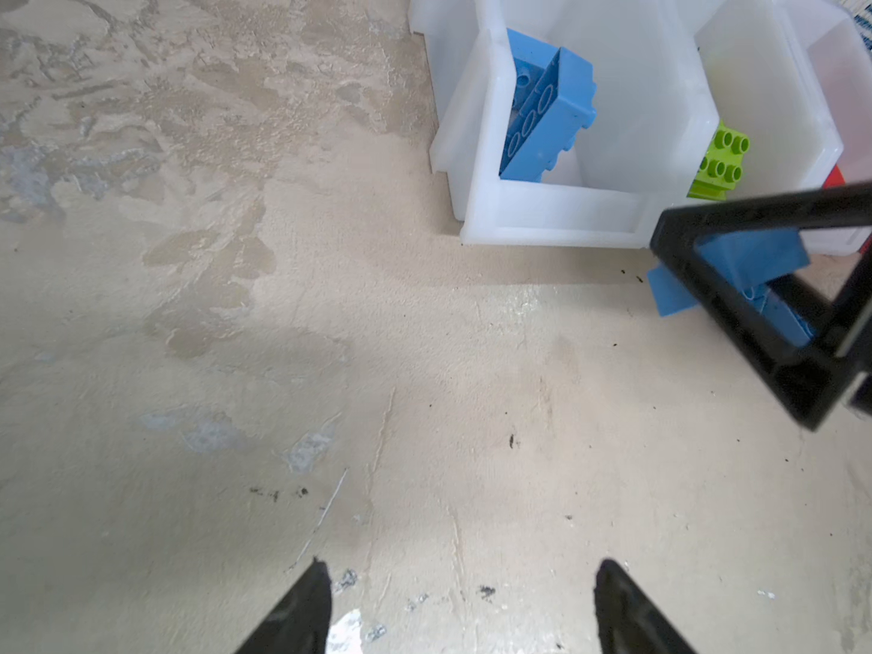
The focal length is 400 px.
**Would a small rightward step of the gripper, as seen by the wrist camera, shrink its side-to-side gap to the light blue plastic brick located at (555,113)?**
yes

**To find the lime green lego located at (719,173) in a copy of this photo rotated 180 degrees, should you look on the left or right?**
left

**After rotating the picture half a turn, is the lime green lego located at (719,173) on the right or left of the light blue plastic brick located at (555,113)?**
left

